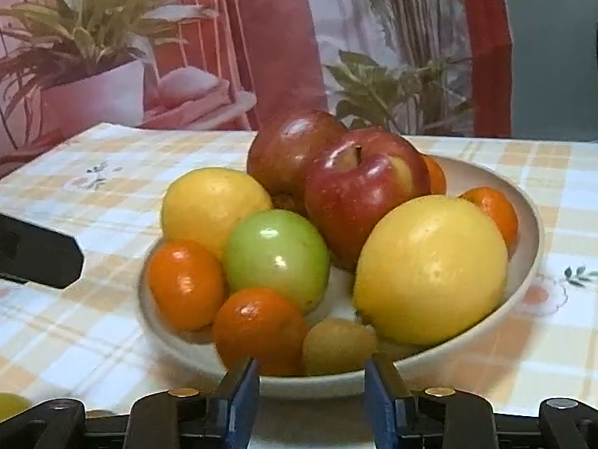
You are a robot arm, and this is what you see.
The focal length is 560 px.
- Which of these is tinier in real life, the yellowish fruit at pixel (433, 258) or the tangerine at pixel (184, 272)?
- The tangerine
- State which way the tangerine must move sideways for it to be horizontally centred in the photo.
- Right
- Which direction, right or left, gets the bowl at pixel (275, 387) over to the yellowish fruit at pixel (433, 258)?
- Right
- In the image, to move the tangerine to the bowl at pixel (275, 387), is the direction down or up?
- Down
- Looking at the frame, which way is the bowl at pixel (275, 387) from the yellowish fruit at pixel (433, 258), up or down?
- Down
